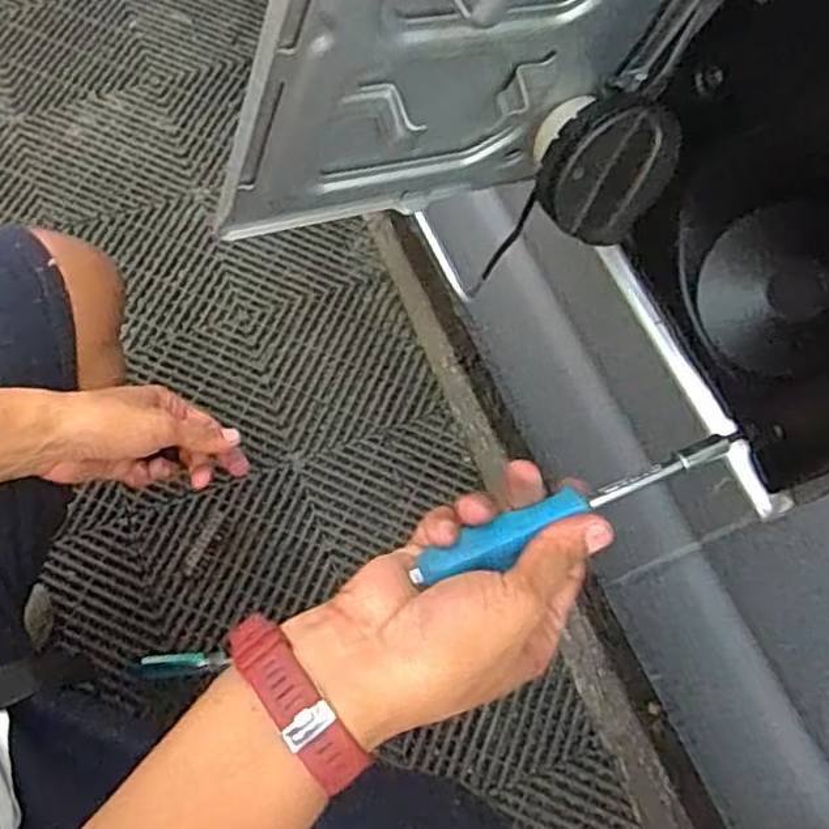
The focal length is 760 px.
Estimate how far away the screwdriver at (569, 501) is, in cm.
36.4
